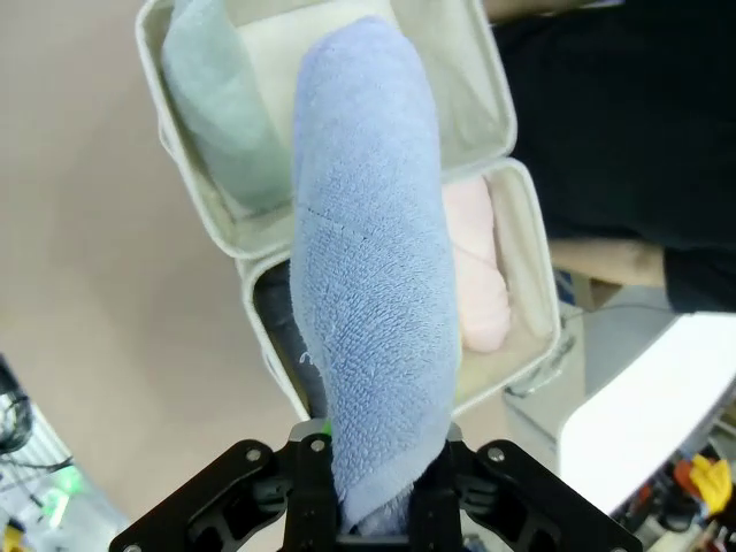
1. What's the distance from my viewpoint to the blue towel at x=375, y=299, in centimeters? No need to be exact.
11 centimeters
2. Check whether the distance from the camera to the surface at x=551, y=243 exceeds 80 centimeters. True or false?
false
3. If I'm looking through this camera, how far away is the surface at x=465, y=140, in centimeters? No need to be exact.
41 centimeters
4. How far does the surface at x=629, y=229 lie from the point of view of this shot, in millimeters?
468 millimeters
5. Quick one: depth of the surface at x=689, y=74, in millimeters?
272 millimeters
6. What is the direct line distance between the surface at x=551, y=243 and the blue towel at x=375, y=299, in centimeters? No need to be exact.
57 centimeters
